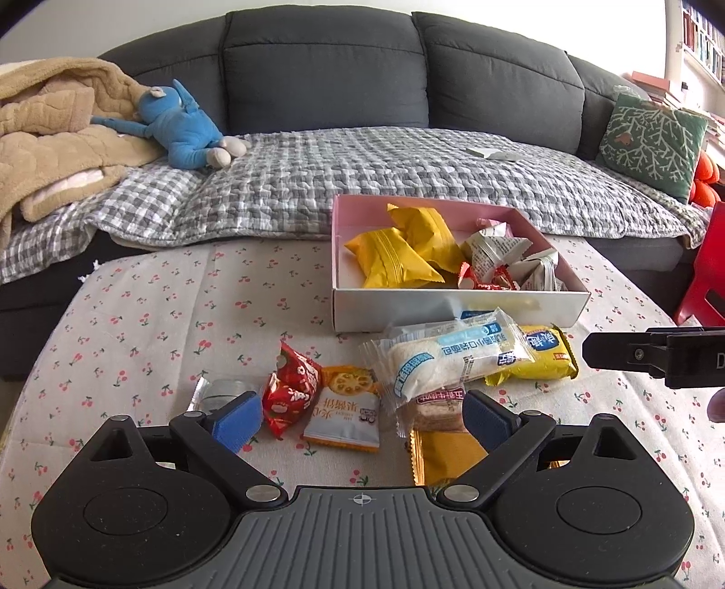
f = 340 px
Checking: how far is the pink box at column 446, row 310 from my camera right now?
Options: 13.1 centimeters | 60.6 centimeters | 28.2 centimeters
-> 28.2 centimeters
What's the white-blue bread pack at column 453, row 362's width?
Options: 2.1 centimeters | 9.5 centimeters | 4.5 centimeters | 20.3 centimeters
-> 4.5 centimeters
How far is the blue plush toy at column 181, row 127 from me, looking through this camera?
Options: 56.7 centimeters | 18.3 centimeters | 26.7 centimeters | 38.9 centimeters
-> 56.7 centimeters
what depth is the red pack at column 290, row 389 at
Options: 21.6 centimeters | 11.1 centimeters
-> 21.6 centimeters
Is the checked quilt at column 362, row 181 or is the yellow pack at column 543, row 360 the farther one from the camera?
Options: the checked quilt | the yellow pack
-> the checked quilt
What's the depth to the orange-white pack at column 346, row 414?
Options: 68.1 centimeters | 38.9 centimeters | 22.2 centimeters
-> 22.2 centimeters
